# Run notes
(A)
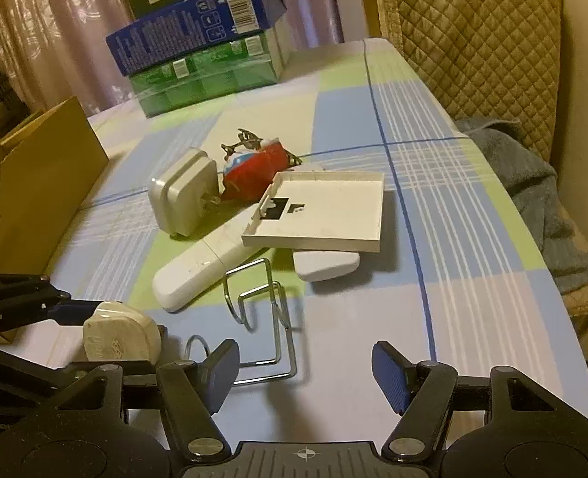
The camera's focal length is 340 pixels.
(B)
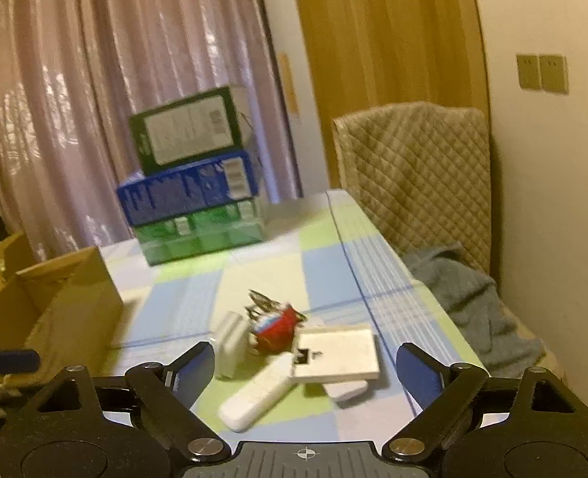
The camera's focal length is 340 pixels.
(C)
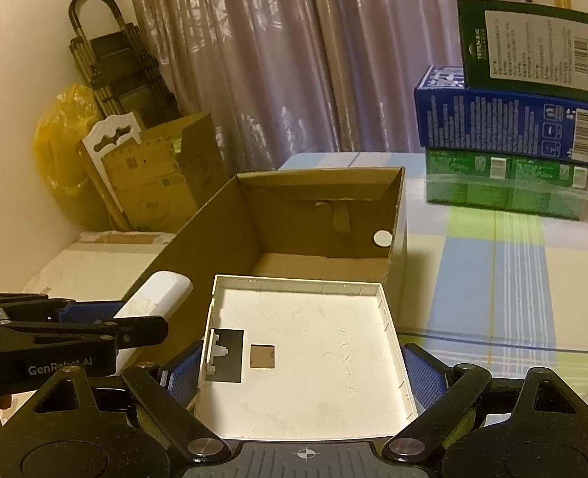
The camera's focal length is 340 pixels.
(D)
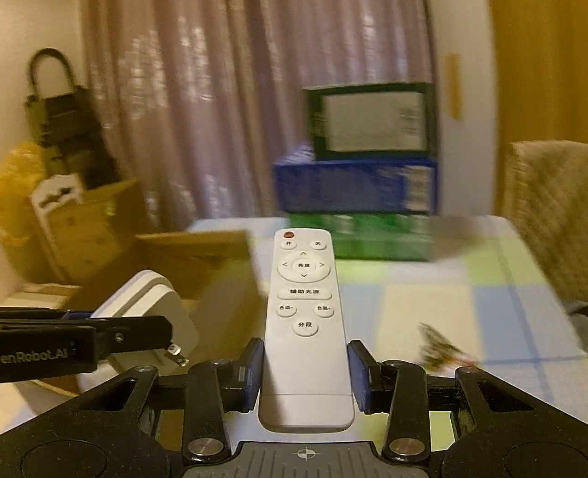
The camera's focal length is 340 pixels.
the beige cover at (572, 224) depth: 596 mm
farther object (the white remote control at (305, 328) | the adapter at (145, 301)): The adapter
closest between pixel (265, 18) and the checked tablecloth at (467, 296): The checked tablecloth at (467, 296)
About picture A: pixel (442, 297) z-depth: 192 mm
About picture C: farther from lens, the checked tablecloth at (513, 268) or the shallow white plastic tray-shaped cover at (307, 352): The checked tablecloth
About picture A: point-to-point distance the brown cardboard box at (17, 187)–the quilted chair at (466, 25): 790 mm
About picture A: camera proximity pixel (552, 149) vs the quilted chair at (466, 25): The quilted chair at (466, 25)
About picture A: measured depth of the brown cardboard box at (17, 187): 296 mm
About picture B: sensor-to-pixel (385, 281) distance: 493 mm
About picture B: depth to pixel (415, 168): 807 mm
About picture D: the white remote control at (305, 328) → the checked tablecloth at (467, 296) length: 438 mm
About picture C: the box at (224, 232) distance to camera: 417 mm
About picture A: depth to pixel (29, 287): 185 mm
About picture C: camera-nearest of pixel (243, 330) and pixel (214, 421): Pixel (214, 421)
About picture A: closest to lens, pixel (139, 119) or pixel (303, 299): Pixel (303, 299)
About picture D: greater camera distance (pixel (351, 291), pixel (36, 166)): Pixel (36, 166)
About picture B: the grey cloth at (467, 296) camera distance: 723 mm
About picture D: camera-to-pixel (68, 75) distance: 1610 mm
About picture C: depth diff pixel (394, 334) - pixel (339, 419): 26 mm
